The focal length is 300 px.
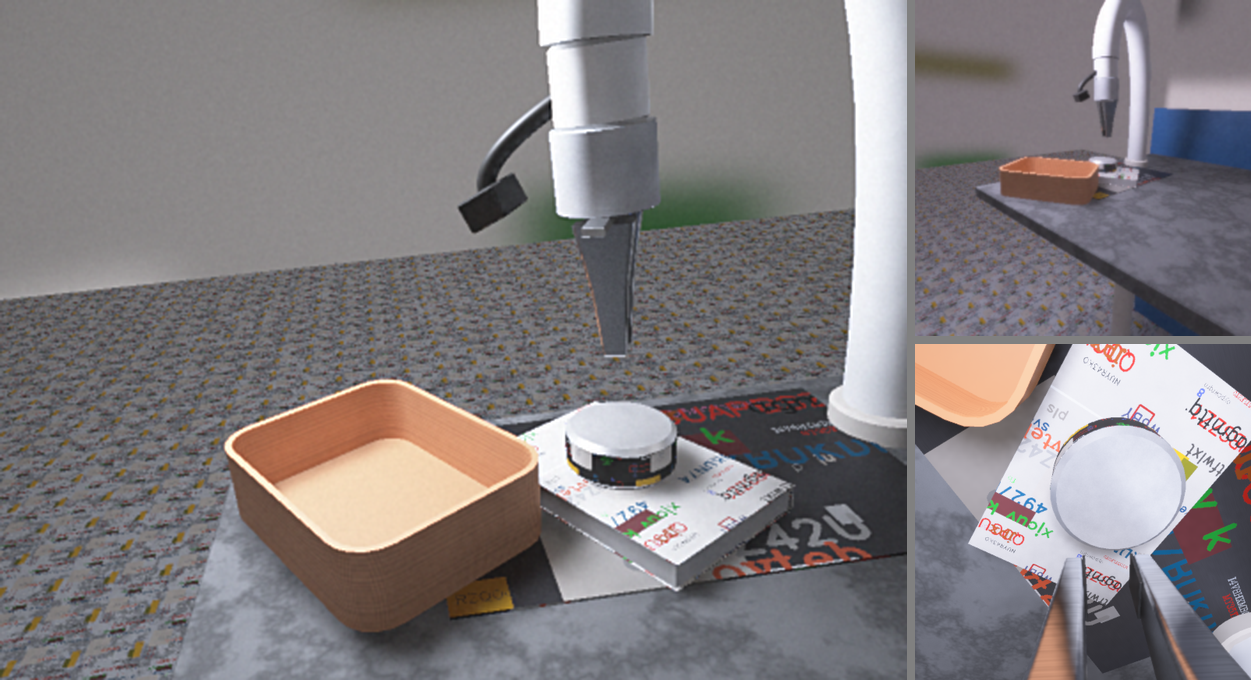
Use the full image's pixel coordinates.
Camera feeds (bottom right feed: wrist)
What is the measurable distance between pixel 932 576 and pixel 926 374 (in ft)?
0.600

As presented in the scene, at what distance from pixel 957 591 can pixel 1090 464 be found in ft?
0.671

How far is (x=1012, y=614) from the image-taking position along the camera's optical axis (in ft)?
1.008

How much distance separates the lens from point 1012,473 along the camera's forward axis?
0.690ft

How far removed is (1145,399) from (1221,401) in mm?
48

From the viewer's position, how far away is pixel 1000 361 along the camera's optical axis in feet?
0.635

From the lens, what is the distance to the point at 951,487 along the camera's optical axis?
0.777ft

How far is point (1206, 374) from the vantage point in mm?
184

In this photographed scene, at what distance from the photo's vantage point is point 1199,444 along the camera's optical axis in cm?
20.5

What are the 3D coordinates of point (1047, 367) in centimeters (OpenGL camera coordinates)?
(-2.4, 9.7, -19.9)

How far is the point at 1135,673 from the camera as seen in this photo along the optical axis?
0.359m

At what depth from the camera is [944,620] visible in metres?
0.309

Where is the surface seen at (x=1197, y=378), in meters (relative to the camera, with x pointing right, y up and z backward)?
(0.071, 0.083, -0.185)
